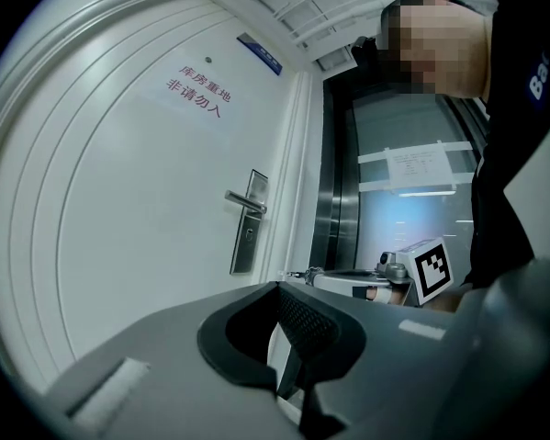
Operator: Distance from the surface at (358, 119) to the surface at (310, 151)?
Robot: 53.4cm.
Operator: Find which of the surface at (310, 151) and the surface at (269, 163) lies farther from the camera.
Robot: The surface at (310, 151).
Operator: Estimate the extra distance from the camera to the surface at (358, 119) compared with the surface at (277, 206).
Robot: 27.5cm.
